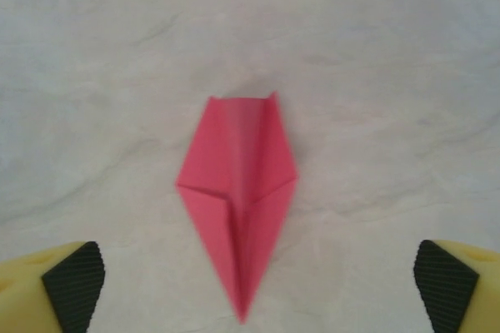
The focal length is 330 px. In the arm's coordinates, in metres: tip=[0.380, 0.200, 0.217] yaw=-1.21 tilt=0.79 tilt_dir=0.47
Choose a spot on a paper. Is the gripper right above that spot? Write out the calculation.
Paper: at (237, 176)
Going straight down, the gripper lands at: (284, 249)
Gap right in the image ~ -0.037 m
Gap up in the image ~ 0.061 m
Image right, in the arm's axes = (cos(yaw), sin(yaw)) = (cos(-1.21), sin(-1.21)) = (0.353, -0.936)
Image up, in the arm's axes = (-sin(yaw), cos(yaw)) = (0.936, 0.353)
Move = gap right * image right + gap up * image up = -0.037 * (0.353, -0.936) + 0.061 * (0.936, 0.353) = (0.044, 0.056) m
Target = tip + move = (0.380, 0.200) + (0.044, 0.056) = (0.424, 0.256) m
Length of the move = sqrt(0.044**2 + 0.056**2) = 0.071 m
Lined up (within 0.02 m)? 0.071 >= 0.02, so no
